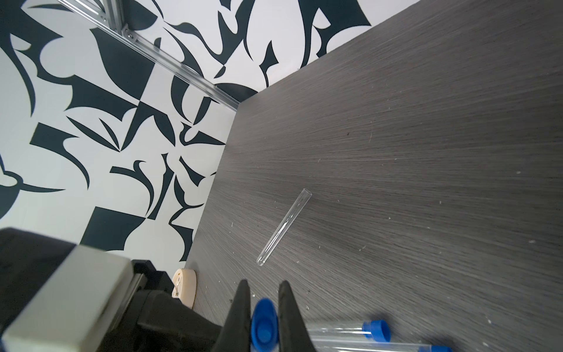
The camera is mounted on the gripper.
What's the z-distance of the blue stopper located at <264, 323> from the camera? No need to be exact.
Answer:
70 millimeters
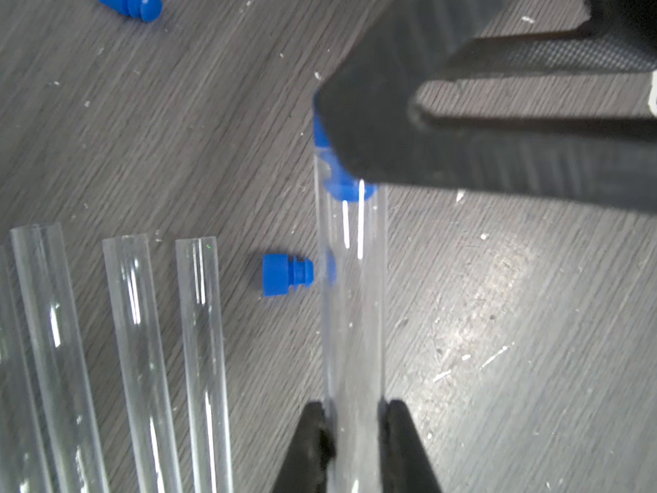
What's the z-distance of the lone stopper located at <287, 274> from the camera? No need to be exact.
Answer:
150 millimeters
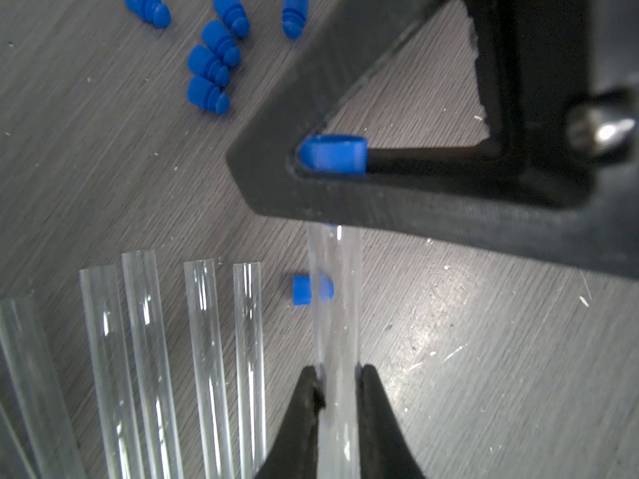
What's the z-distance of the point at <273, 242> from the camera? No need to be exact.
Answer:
167 millimeters
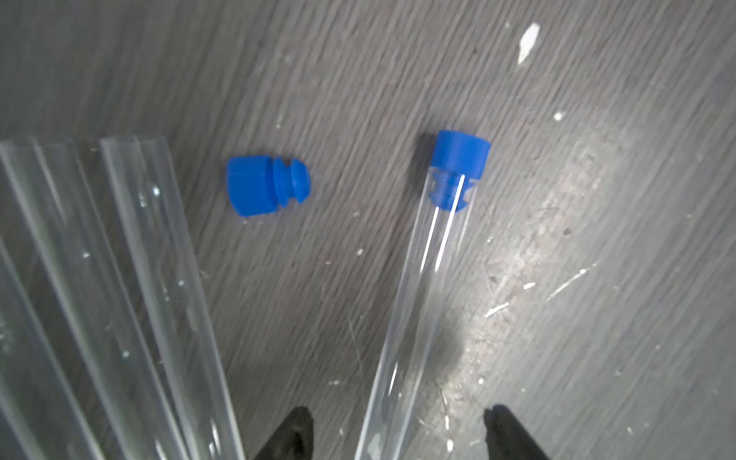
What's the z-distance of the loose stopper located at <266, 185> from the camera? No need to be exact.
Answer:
91 millimeters
